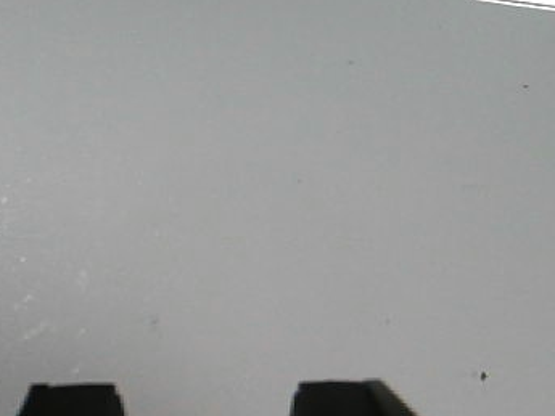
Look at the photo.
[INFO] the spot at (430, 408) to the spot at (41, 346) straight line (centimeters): 17.3
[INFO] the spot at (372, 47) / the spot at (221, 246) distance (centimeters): 15.5
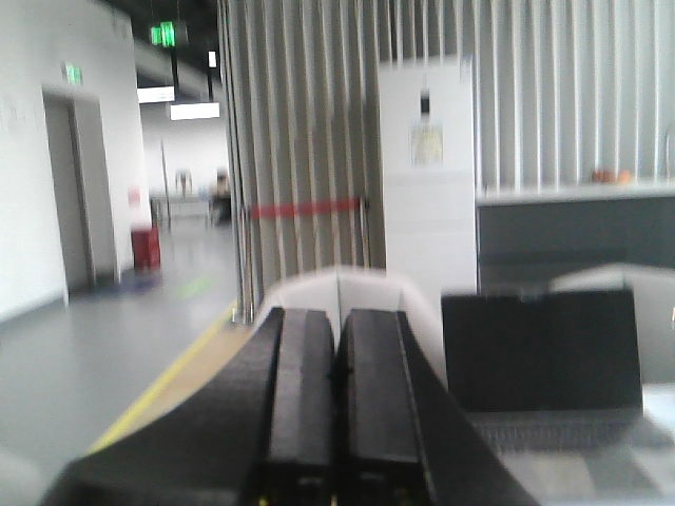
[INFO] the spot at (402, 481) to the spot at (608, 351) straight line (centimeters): 87.8
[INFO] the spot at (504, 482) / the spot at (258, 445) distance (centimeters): 3.3
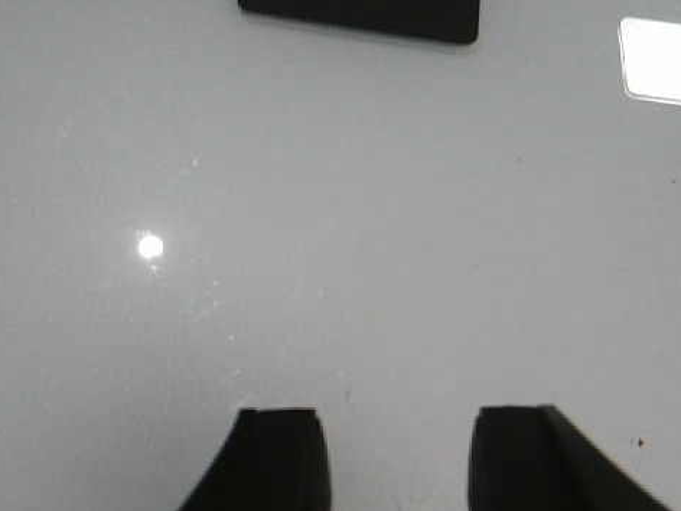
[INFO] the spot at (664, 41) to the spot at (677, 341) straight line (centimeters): 24.0
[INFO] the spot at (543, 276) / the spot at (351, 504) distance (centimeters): 16.6
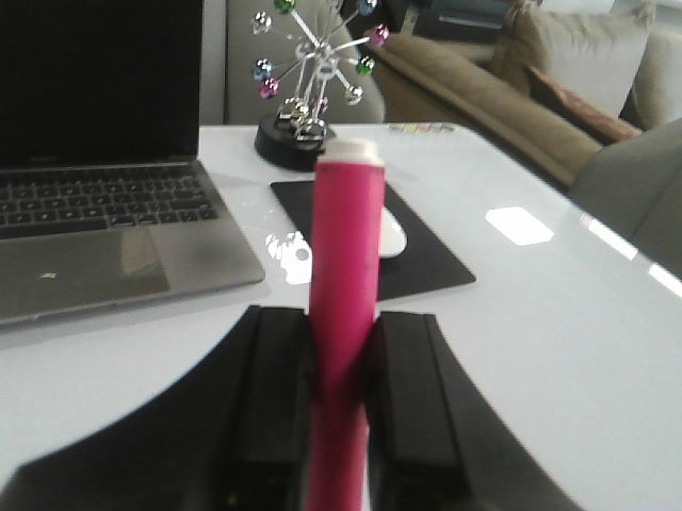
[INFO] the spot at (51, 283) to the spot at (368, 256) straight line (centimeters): 37.1
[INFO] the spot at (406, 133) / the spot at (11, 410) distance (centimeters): 65.7
